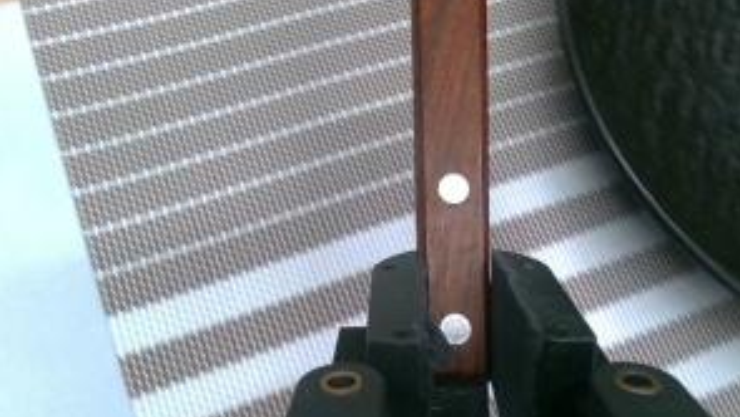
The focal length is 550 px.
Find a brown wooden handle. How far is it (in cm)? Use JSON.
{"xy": [447, 154], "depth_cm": 9.8}
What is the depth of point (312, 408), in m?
0.068
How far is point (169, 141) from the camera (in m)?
0.159
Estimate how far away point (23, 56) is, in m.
0.162
